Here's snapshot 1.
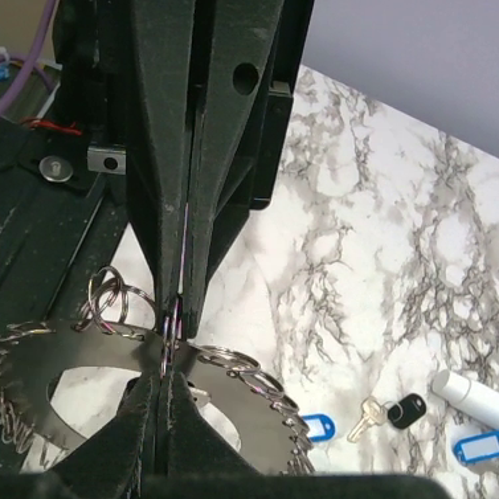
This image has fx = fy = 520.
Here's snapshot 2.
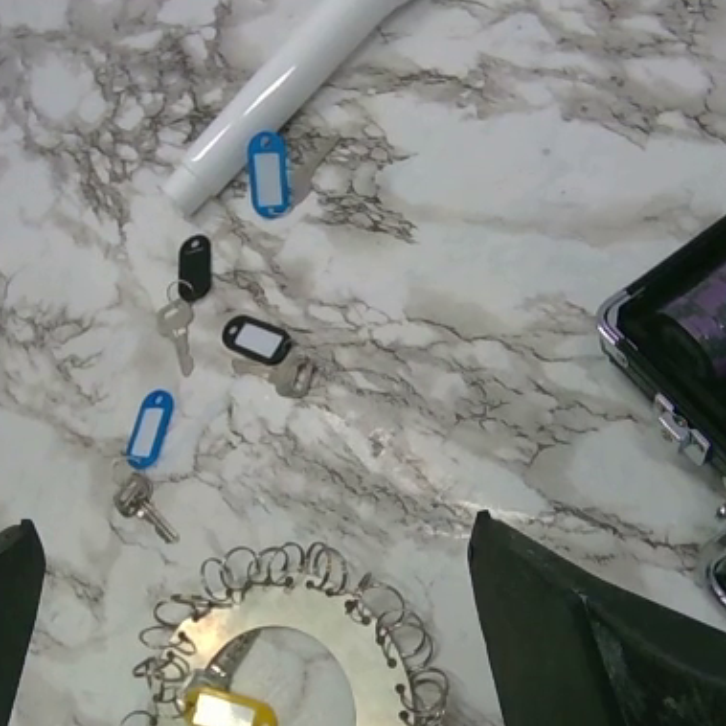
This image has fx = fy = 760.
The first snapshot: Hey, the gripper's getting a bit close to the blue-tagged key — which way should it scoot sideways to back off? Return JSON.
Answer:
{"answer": "left"}
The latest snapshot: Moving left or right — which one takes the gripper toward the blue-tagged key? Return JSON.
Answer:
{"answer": "left"}
